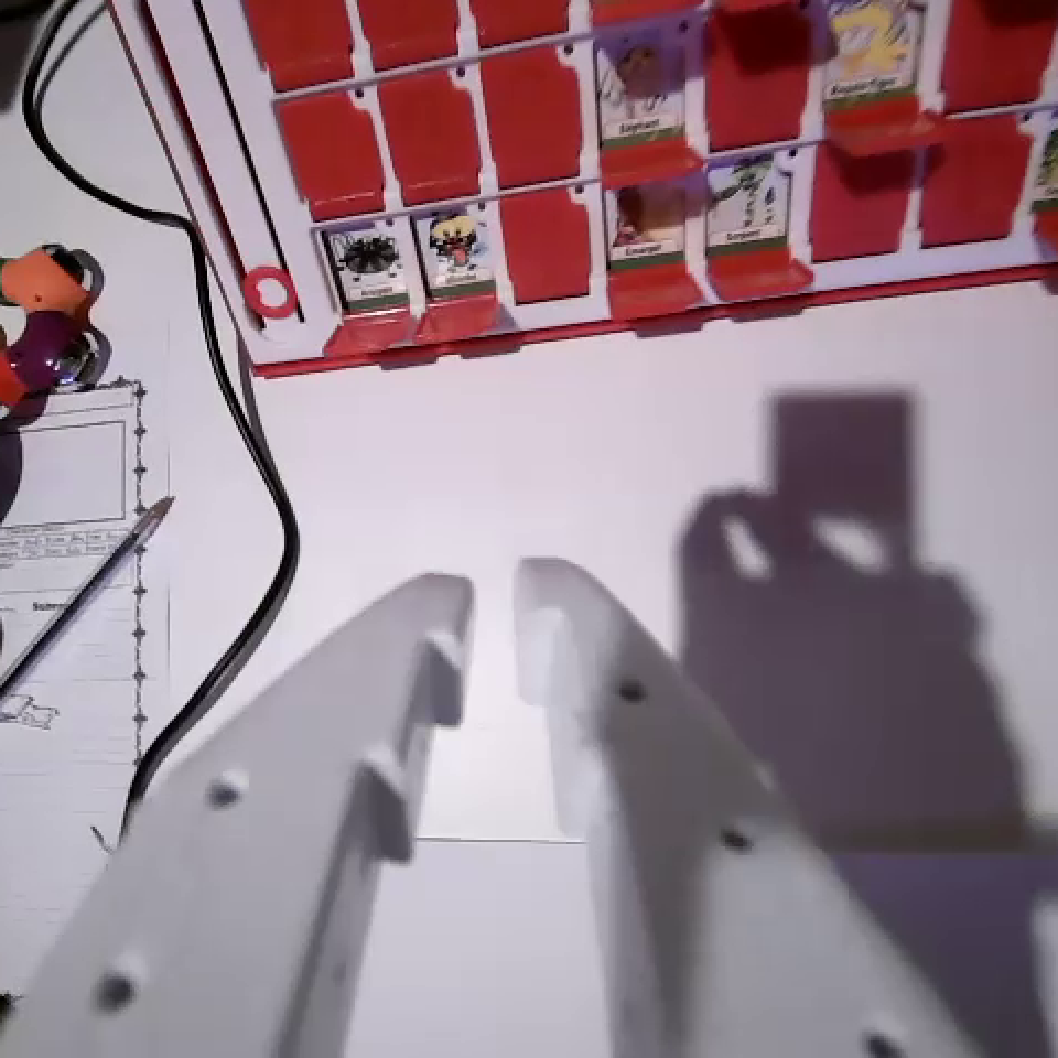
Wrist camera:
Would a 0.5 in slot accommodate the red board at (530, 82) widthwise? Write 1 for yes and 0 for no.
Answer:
0
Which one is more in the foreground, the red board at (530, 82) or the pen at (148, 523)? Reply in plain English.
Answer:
Looks like the red board.
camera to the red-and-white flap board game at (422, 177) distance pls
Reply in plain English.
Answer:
9.6 in, roughly.
